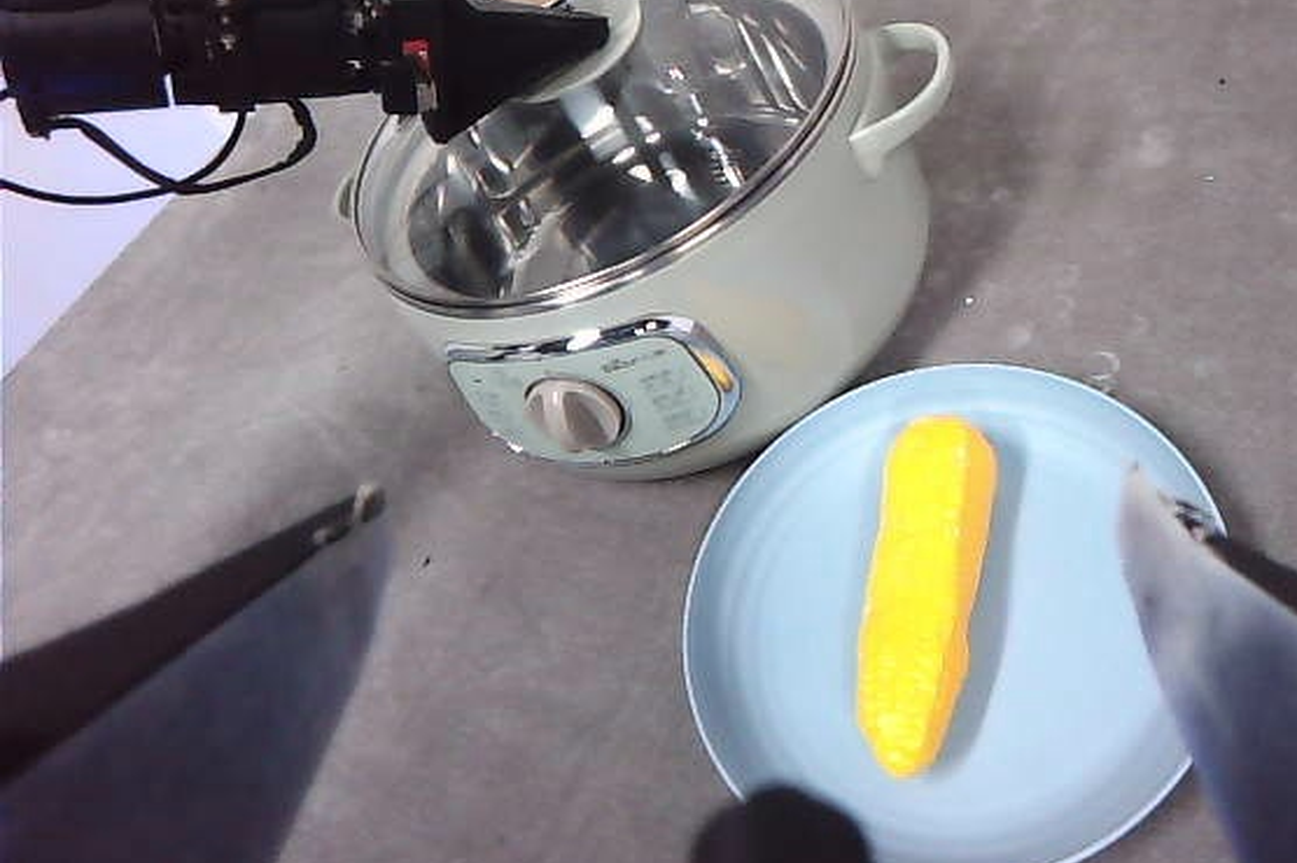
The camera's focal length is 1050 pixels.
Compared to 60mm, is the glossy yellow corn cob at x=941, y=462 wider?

nope

